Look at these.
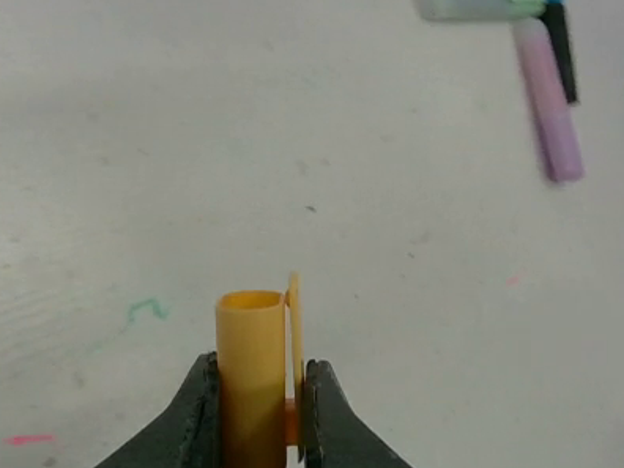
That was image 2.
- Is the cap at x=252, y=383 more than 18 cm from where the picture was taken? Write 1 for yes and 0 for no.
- 0
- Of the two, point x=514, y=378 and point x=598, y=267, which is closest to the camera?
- Point x=514, y=378 is closest.
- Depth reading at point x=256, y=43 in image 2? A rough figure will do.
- That's 31 cm.
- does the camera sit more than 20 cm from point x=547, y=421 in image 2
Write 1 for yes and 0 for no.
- 1
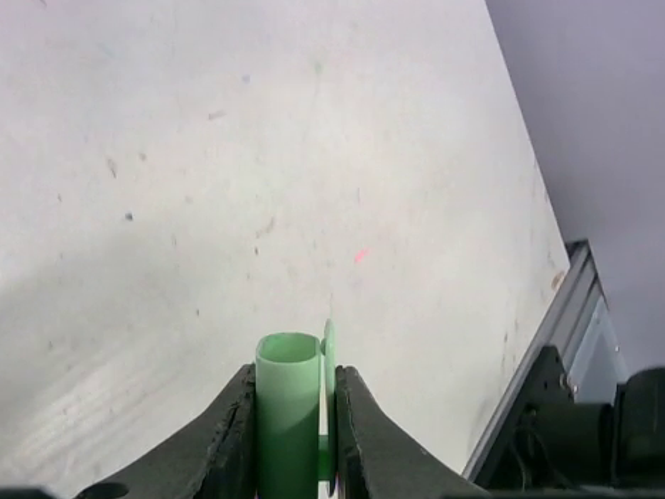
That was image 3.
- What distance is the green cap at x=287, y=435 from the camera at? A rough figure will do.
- 12 cm, roughly.
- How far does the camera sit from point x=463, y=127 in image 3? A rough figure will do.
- Looks like 47 cm.
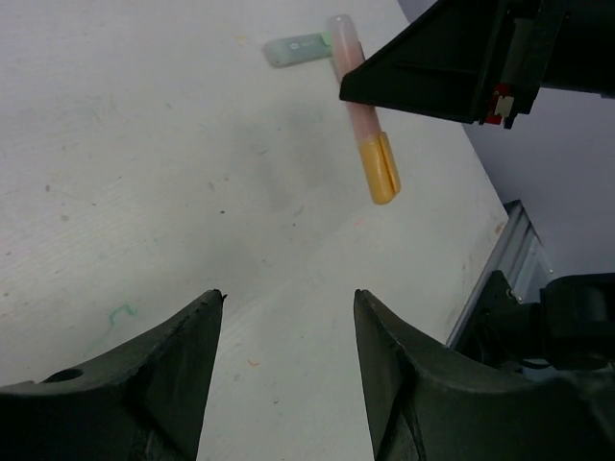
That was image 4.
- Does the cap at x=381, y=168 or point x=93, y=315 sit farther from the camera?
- I'd go with the cap at x=381, y=168.
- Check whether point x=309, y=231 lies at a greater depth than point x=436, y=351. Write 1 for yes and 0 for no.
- 1
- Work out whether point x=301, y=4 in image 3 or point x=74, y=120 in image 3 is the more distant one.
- It would be point x=301, y=4 in image 3.
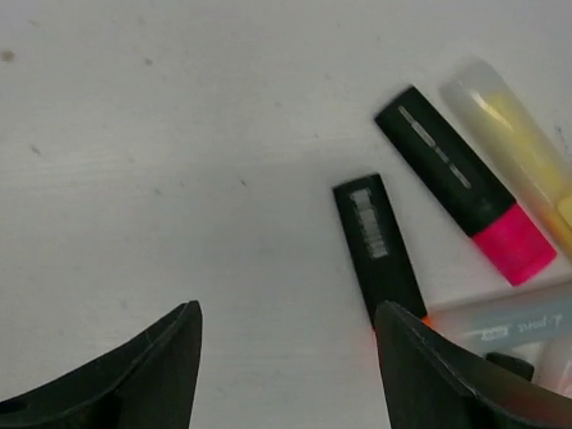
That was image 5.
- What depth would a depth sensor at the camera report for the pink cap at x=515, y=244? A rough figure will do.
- I'd estimate 23 cm.
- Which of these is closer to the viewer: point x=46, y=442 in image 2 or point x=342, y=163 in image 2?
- Point x=46, y=442 in image 2 is nearer the lens.
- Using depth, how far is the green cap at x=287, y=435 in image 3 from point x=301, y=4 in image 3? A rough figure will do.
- approx 28 cm
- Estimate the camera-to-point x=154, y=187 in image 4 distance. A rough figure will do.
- Point x=154, y=187 in image 4 sits about 25 cm away.
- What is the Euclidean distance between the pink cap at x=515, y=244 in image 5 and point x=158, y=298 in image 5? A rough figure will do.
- About 18 cm.
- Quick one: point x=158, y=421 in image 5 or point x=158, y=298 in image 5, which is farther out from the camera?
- Point x=158, y=298 in image 5 sits farther back.
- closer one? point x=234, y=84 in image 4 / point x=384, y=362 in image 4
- It looks like point x=384, y=362 in image 4 is nearer.
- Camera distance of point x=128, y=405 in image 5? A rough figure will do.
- Estimated at 8 cm.
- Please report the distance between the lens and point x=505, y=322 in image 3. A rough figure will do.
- It's about 47 cm away.
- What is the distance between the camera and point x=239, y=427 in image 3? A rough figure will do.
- Depth: 10 cm.
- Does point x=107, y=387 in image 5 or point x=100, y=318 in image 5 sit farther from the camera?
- I'd go with point x=100, y=318 in image 5.
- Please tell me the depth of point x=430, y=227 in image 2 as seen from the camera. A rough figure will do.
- The camera is 34 cm from point x=430, y=227 in image 2.
